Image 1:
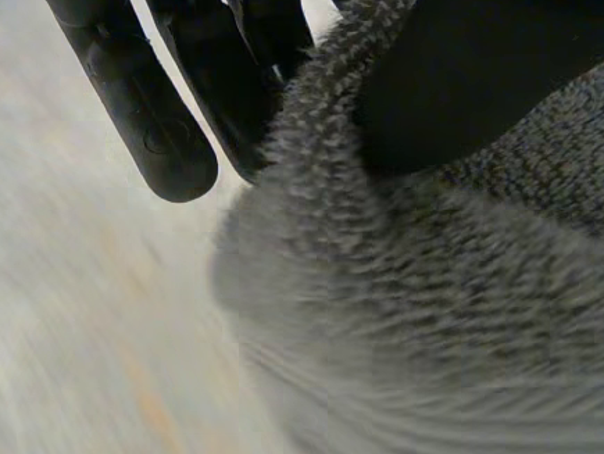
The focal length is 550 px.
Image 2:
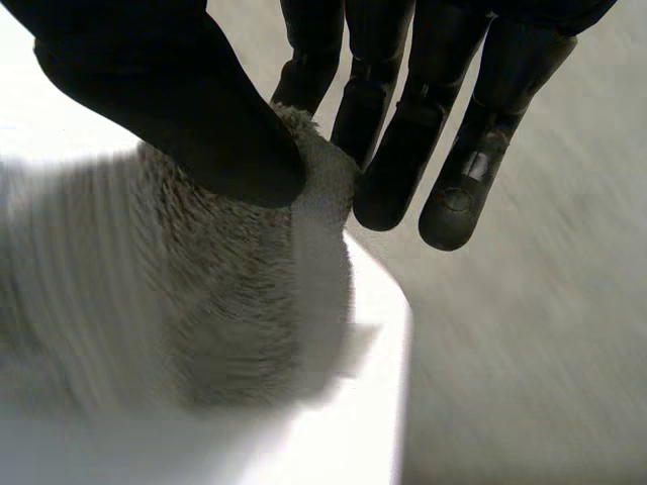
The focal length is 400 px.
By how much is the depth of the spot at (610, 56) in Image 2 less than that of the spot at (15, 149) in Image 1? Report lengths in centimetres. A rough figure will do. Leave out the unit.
15
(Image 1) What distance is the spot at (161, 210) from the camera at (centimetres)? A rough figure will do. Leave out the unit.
59
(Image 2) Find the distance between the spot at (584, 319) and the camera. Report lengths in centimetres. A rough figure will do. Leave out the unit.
57
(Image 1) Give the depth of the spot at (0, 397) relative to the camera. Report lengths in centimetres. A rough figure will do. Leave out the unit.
54
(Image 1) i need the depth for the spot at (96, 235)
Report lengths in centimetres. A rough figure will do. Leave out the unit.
59
